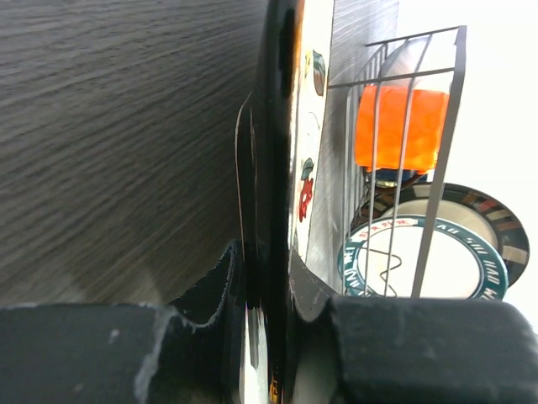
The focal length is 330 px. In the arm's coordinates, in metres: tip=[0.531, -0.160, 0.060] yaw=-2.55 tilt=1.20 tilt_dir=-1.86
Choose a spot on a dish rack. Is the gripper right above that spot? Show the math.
Dish rack: at (359, 181)
Going straight down, the gripper lands at: (198, 232)
Offset right in the image ≈ 0.398 m
Offset up in the image ≈ -0.037 m, after correcting for the viewing angle (in raw pixels, the point is above the landing spot)
Image right, in the arm's axes = (cos(yaw), sin(yaw)) = (cos(-2.55), sin(-2.55)) = (-0.830, -0.558)
Image up, in the arm's axes = (-sin(yaw), cos(yaw)) = (0.558, -0.830)
Move = offset right * image right + offset up * image up = 0.398 * (-0.830, -0.558) + (-0.037) * (0.558, -0.830) = (-0.351, -0.191) m
New position = tip + move = (0.531, -0.160) + (-0.351, -0.191) = (0.180, -0.351) m
Distance to move = sqrt((-0.351)^2 + (-0.191)^2) = 0.400 m
Lined up (within 0.02 m)? 0.400 >= 0.02, so no
